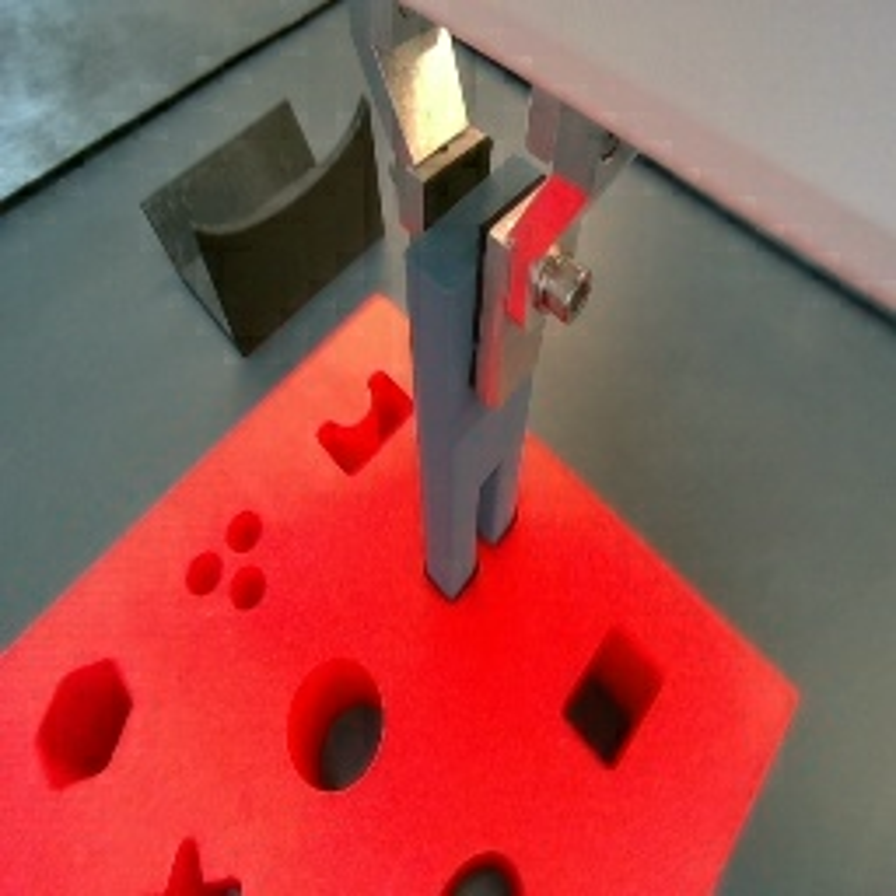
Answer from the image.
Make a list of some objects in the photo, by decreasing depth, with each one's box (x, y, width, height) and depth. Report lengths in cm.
black curved block: [144, 98, 241, 256]; 30.3 cm
red shape sorter board: [0, 298, 794, 598]; 20.0 cm

